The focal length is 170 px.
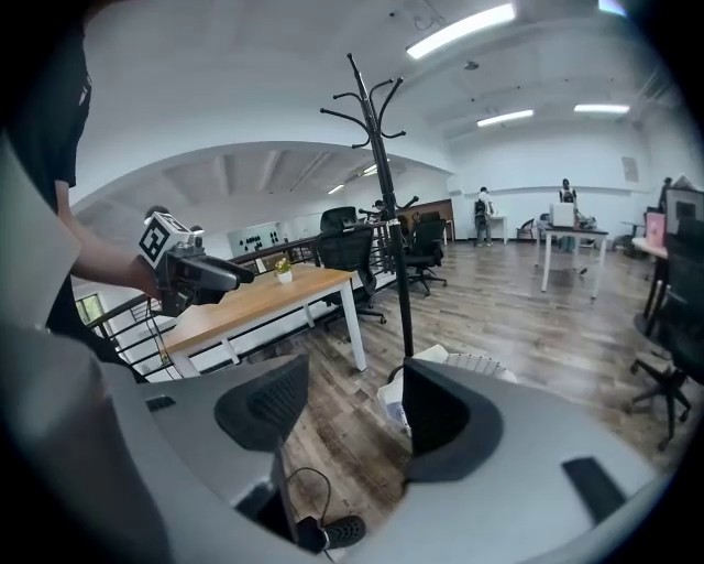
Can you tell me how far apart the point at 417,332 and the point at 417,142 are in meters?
3.691

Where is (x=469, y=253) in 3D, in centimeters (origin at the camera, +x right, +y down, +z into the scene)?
(261.7, -58.2, 331.7)

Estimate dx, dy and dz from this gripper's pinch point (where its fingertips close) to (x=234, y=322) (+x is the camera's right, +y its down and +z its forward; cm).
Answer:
(-49.7, 12.8, 49.5)

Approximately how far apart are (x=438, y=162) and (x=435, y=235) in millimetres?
2590

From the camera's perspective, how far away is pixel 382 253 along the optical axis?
285.1 cm

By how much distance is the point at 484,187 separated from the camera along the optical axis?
3466mm

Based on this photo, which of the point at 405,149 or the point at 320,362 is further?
the point at 405,149

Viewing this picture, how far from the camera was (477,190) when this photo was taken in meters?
3.674

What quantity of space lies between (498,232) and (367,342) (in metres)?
4.952

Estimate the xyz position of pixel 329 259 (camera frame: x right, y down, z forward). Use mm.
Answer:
(-197, -160, 1309)

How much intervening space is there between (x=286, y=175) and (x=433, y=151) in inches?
191.07

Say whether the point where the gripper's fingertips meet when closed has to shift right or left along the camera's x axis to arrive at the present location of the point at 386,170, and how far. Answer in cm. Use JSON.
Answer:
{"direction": "right", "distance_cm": 13.8}

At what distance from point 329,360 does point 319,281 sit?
2.590ft

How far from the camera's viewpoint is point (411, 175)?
500.8 cm

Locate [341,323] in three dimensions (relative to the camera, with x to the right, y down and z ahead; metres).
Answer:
(-0.142, 0.497, 1.840)

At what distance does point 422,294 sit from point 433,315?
20.33 inches

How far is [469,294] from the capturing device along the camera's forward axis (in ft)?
5.817

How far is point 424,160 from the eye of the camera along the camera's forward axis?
2.915 metres

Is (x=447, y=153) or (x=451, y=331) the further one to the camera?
(x=447, y=153)

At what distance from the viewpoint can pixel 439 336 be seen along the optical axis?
128.4cm

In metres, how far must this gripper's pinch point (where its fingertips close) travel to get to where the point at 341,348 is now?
1.447

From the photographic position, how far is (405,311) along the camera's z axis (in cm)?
77.5

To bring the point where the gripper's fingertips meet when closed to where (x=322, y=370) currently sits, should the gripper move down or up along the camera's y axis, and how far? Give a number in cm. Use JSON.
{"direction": "down", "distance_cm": 67.3}

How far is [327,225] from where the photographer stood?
1274 millimetres

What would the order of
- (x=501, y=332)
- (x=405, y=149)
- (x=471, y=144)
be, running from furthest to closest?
(x=471, y=144) > (x=405, y=149) > (x=501, y=332)

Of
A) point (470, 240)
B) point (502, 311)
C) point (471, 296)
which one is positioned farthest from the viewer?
point (470, 240)

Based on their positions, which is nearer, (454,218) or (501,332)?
(501,332)
